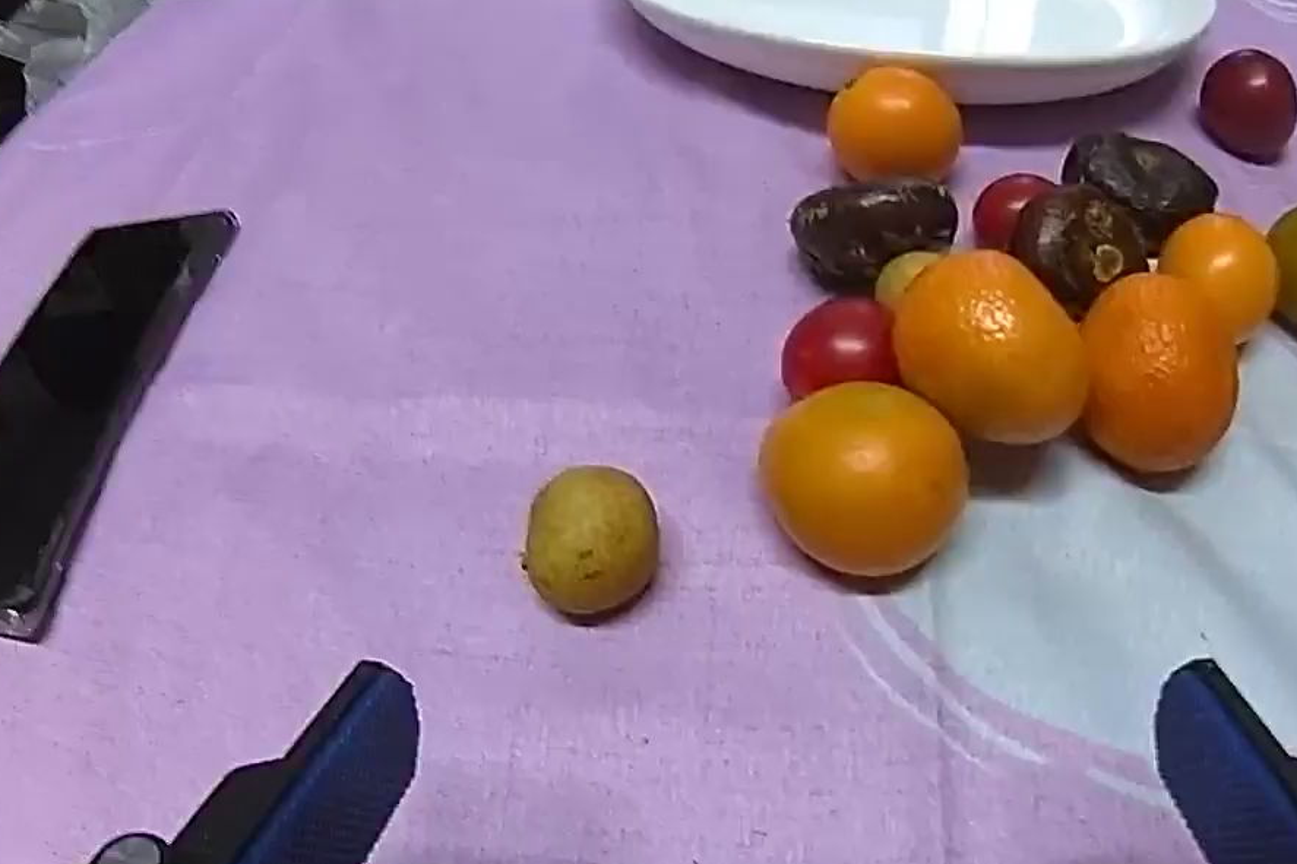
To get the small yellow fruit at pixel (591, 541) sliding toward the black phone, which side of it do I hit, left or right, camera view?
=> Right.
Were the wrist camera rolled upside down about its lens axis, would the black phone show up to the left or right of the small yellow fruit at pixel (591, 541)?
=> Right.
